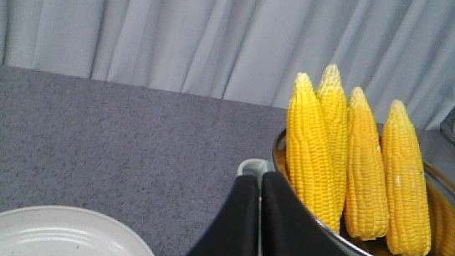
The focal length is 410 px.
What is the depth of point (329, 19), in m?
0.81
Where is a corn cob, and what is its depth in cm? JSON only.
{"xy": [366, 207], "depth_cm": 45.7}
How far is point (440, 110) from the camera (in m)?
1.01
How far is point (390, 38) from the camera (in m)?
0.86
